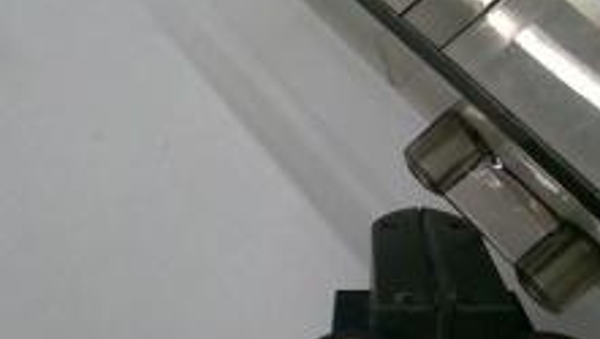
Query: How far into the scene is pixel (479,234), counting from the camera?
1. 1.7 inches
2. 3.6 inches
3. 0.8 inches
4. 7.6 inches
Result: 2.
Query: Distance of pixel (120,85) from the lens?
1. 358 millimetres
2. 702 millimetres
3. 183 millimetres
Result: 3.
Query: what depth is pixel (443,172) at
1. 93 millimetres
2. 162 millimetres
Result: 1.
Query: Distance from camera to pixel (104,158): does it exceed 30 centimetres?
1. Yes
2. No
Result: 2.
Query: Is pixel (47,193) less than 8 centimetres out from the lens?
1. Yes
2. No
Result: 2.
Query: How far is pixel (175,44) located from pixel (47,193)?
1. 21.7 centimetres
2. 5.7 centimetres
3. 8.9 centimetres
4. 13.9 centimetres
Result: 2.
